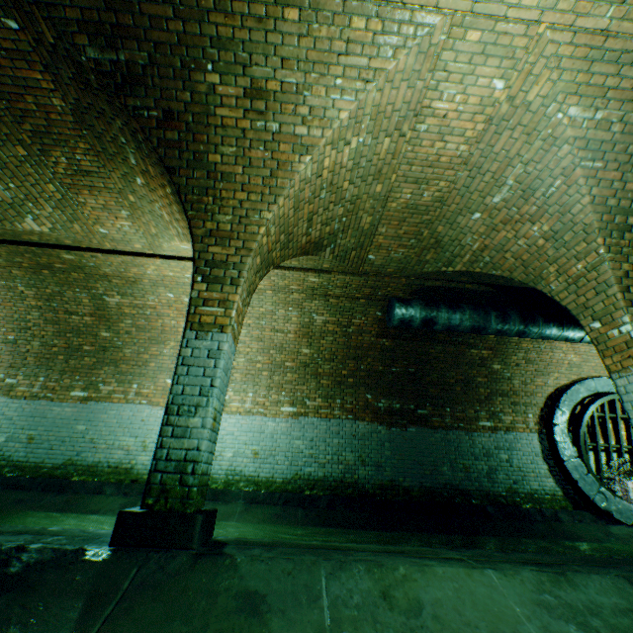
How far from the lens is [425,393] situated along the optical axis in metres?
8.19

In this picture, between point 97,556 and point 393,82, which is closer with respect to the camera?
point 97,556

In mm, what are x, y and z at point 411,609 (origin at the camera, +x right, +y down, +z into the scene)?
(602, 1849, 1995)

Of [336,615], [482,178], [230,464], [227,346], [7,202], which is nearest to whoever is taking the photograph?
[336,615]

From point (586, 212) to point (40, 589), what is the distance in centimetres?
603

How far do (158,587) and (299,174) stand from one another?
3787 millimetres

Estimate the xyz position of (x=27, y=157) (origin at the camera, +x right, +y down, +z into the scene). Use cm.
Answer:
(-408, -224, 446)

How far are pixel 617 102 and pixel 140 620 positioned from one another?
19.5ft

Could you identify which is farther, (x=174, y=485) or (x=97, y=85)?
(x=97, y=85)

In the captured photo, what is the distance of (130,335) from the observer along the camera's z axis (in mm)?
7891

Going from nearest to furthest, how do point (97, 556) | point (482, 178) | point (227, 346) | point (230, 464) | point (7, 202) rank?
point (97, 556), point (227, 346), point (482, 178), point (7, 202), point (230, 464)

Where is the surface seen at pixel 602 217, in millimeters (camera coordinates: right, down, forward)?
(3437, -1193, 3799)

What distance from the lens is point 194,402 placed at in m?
2.92

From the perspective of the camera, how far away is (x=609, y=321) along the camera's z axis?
389cm

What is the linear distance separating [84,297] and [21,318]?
1773 millimetres

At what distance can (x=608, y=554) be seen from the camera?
5.71 m

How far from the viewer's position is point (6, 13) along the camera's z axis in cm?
307

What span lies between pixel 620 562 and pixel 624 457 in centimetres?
665

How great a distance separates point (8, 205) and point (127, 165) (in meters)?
2.25

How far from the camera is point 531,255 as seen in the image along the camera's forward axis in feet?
15.2

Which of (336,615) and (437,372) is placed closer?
(336,615)

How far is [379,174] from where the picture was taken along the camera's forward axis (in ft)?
14.4

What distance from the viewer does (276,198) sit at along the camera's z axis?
11.9 feet
